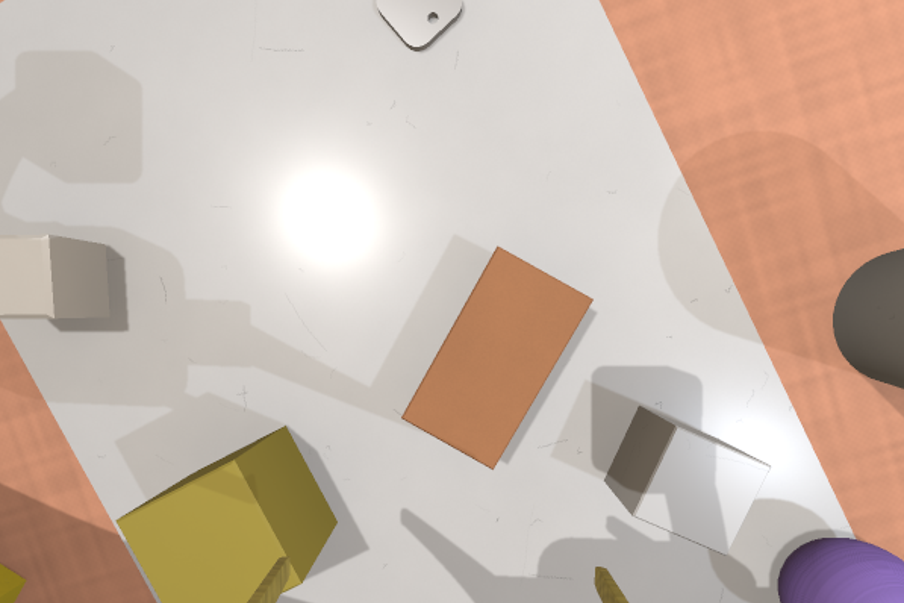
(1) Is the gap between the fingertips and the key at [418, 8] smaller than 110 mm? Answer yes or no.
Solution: no
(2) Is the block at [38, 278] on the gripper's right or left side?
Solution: left
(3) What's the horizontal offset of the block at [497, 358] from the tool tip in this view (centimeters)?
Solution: 1.8 cm to the right
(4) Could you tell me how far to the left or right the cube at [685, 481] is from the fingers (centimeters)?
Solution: 7.7 cm to the right
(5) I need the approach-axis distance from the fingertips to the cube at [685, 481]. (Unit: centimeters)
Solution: approximately 3.4 cm
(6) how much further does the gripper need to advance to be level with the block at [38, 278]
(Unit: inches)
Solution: approximately 1.8 in
